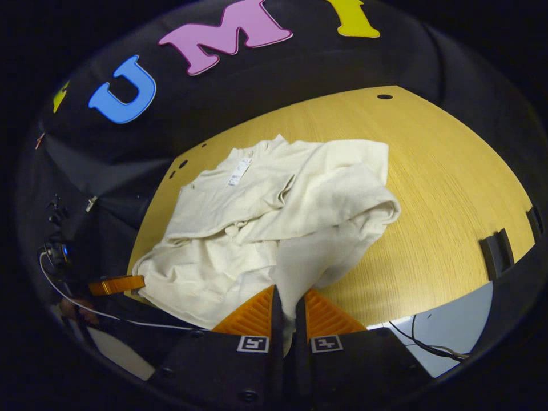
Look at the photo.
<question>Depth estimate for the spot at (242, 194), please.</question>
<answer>about 0.353 m</answer>
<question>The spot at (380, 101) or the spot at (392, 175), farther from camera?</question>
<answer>the spot at (380, 101)</answer>
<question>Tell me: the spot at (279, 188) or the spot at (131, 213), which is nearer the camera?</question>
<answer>the spot at (279, 188)</answer>
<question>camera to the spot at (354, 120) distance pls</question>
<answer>about 0.417 m</answer>
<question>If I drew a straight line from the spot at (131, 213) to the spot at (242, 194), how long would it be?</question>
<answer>about 0.893 m</answer>
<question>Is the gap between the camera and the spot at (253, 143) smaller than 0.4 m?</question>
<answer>no</answer>
